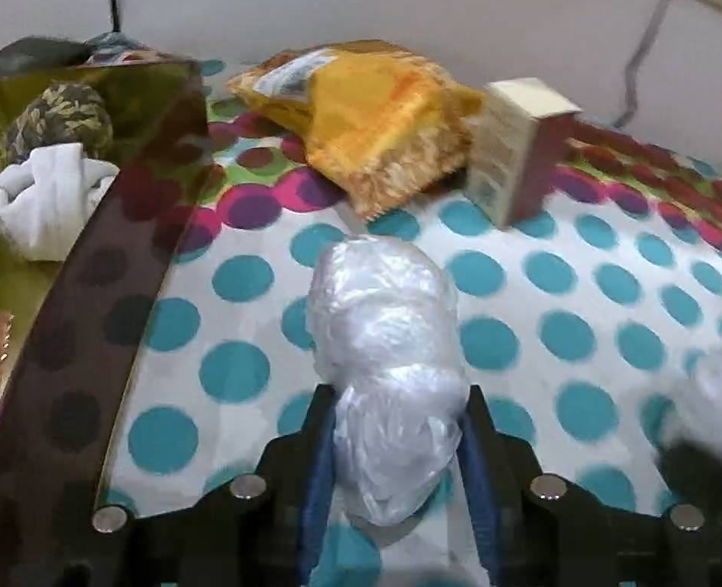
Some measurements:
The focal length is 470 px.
- pixel 134,506 camera range: 12.2 cm
- estimated depth of pixel 467,277: 18.8 cm
- sensor-to-pixel 419,215 distance: 21.0 cm
